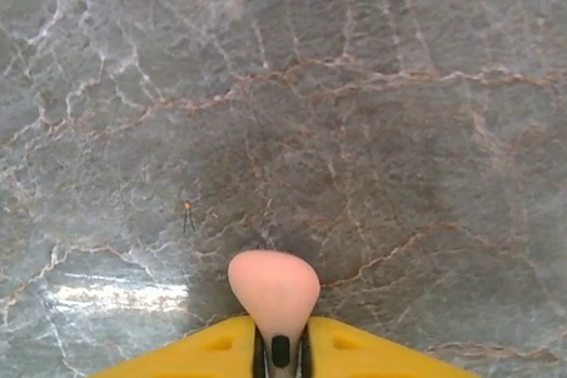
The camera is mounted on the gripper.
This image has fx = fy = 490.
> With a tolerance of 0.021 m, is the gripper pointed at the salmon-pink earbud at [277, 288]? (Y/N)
Y.
